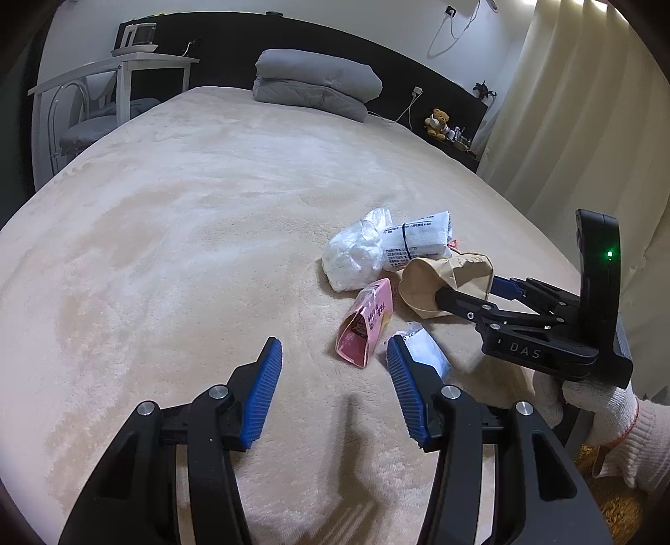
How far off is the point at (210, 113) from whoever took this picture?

59.8 centimetres.

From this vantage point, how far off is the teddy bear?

169.8 centimetres.

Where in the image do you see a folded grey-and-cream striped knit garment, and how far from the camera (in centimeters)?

Not in view.

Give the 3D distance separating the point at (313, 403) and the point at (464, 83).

257.4 centimetres.

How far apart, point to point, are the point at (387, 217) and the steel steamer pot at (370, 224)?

Not in view.

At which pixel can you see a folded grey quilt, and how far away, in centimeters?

(318, 79), 103.2 centimetres

